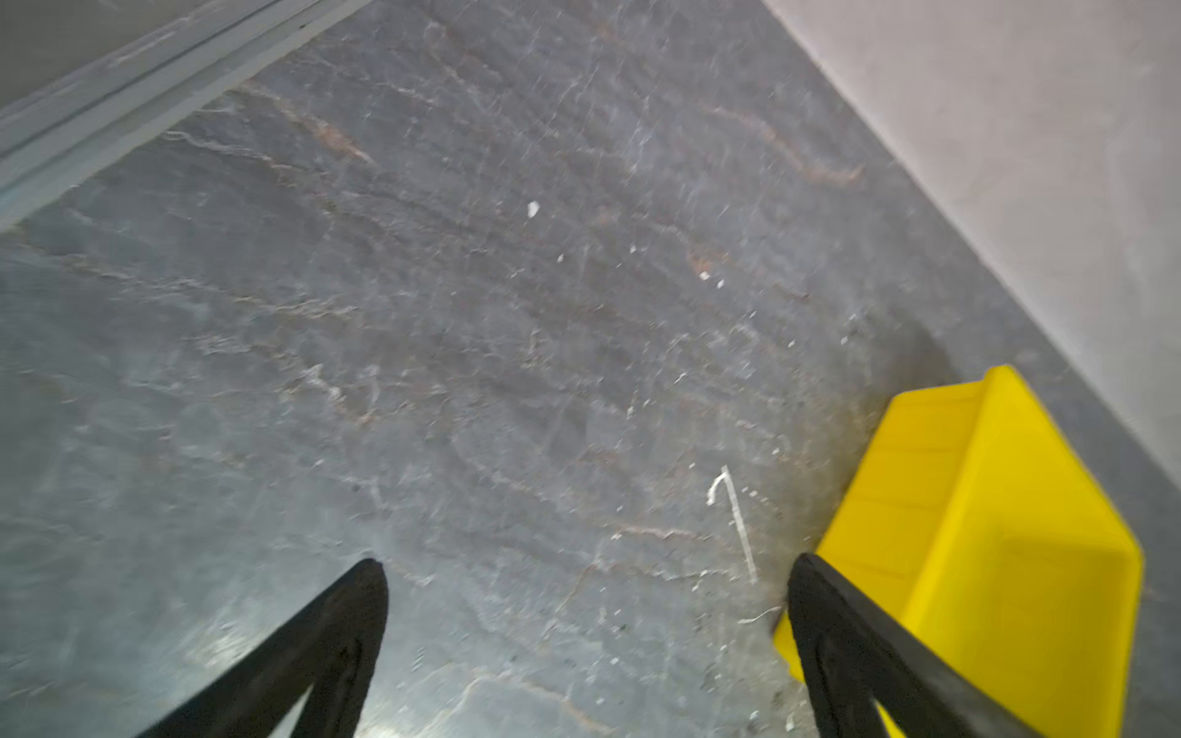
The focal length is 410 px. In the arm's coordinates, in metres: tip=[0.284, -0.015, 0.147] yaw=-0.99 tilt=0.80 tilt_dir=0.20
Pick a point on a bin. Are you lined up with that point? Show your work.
Bin: at (978, 534)
Spot straight below the gripper: (491, 524)
Gap right in the image: about 0.398 m
Gap up in the image: about -0.023 m
Image right, in the arm's axes = (cos(yaw), sin(yaw)) = (cos(-0.99), sin(-0.99)) = (0.549, -0.836)
Image up, in the arm's axes = (-sin(yaw), cos(yaw)) = (0.836, 0.549)
Move = gap right * image right + gap up * image up = 0.398 * (0.549, -0.836) + (-0.023) * (0.836, 0.549) = (0.199, -0.345) m
New position = tip + move = (0.284, -0.015) + (0.199, -0.345) = (0.483, -0.360) m
Length of the move = sqrt(0.199^2 + (-0.345)^2) = 0.398 m
Lined up (within 0.02 m)? 0.398 >= 0.02, so no
